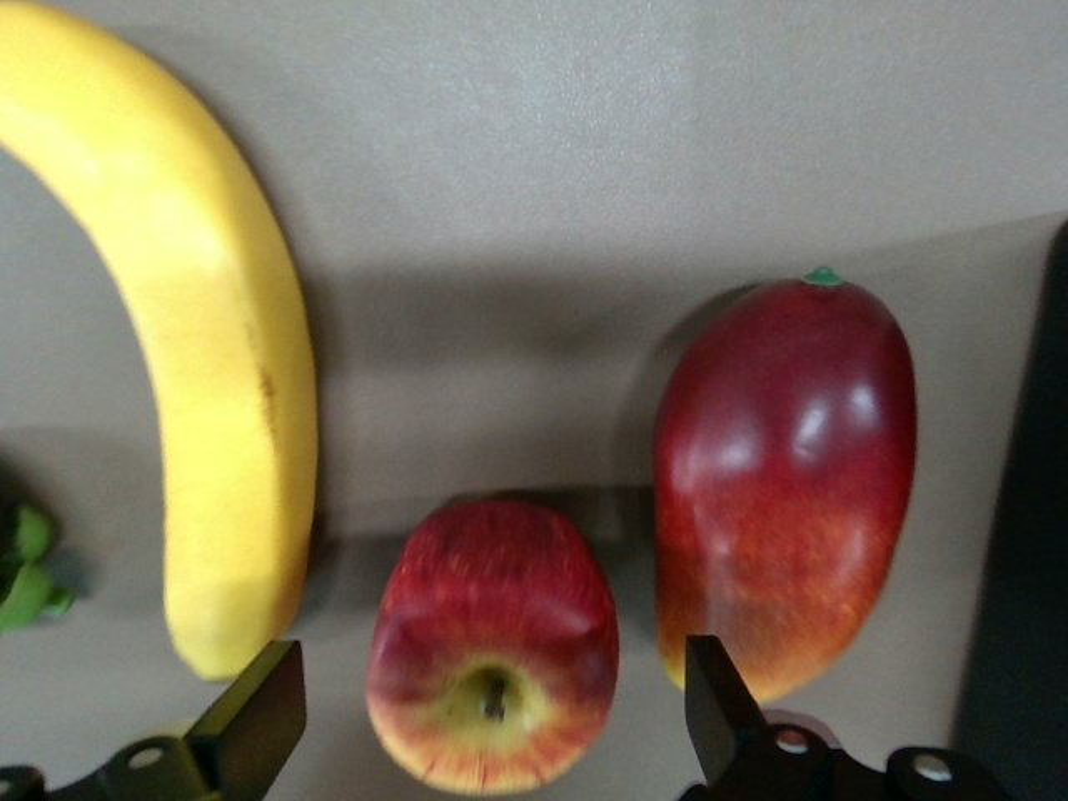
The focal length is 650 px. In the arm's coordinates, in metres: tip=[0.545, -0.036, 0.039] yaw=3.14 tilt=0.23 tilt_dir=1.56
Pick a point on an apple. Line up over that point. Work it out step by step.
Apple: pixel (494, 646)
Where the gripper would land: (498, 652)
Offset right in the image: about 0.000 m
Offset up in the image: about 0.009 m
Image right, in the arm's axes = (cos(yaw), sin(yaw)) = (cos(3.14), sin(3.14)) = (-1.000, 0.002)
Image up, in the arm's axes = (-sin(yaw), cos(yaw)) = (-0.002, -1.000)
Move = offset right * image right + offset up * image up = 0.000 * (-1.000, 0.002) + 0.009 * (-0.002, -1.000) = (0.000, -0.009) m
Goal = tip + move = (0.545, -0.036) + (0.000, -0.009) = (0.545, -0.045) m
Length of the move = sqrt(0.000^2 + (-0.009)^2) = 0.009 m
Lined up before the move (within 0.02 m)? 0.009 < 0.02, so yes
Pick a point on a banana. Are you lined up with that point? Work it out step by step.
Banana: pixel (117, 137)
Where the gripper would land: (498, 652)
Offset right in the image: about -0.081 m
Offset up in the image: about 0.125 m
Image right, in the arm's axes = (cos(yaw), sin(yaw)) = (cos(3.14), sin(3.14)) = (-1.000, 0.002)
Image up, in the arm's axes = (-sin(yaw), cos(yaw)) = (-0.002, -1.000)
Move = offset right * image right + offset up * image up = -0.081 * (-1.000, 0.002) + 0.125 * (-0.002, -1.000) = (0.081, -0.125) m
Goal = tip + move = (0.545, -0.036) + (0.081, -0.125) = (0.626, -0.161) m
Length of the move = sqrt(0.081^2 + (-0.125)^2) = 0.149 m
Lined up (within 0.02 m)? 0.149 >= 0.02, so no
